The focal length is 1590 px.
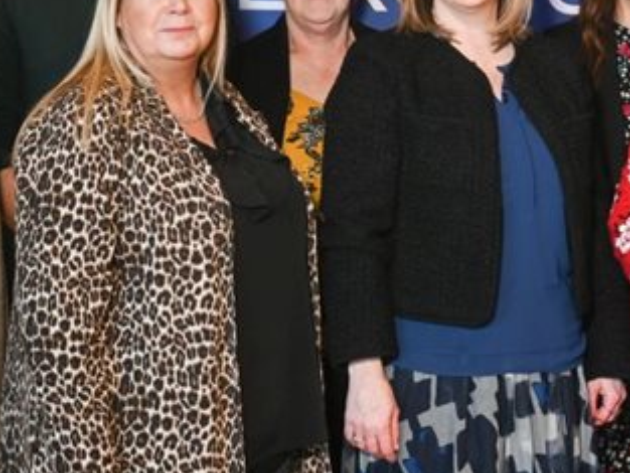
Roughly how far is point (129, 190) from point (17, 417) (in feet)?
1.44

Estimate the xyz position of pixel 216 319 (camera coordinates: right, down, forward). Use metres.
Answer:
(-0.16, 0.14, 2.66)

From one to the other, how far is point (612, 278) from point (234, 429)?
0.75 metres

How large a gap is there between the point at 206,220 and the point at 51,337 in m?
0.31

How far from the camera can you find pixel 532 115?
283 cm

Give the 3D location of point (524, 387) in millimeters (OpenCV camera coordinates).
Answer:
(368, 266, 2786)

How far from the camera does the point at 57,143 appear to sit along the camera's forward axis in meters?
2.60

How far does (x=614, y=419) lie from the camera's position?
308 cm

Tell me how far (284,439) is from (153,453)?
0.28 m

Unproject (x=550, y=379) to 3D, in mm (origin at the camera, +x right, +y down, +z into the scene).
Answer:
(417, 255, 2805)

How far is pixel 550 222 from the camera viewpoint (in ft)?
9.24

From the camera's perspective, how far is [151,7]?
271 cm

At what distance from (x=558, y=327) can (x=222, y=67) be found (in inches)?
29.7

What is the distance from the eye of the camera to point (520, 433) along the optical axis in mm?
2782

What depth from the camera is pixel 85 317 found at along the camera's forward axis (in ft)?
8.45

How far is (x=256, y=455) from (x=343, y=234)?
41 cm

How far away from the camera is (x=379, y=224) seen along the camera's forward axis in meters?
2.83

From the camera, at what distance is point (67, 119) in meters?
2.61
